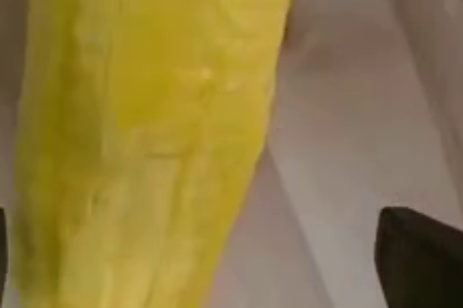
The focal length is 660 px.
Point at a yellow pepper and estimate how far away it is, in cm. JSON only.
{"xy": [148, 136], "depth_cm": 9.1}
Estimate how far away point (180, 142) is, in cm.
9.1
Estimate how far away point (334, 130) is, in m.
0.131
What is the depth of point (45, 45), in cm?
9.1
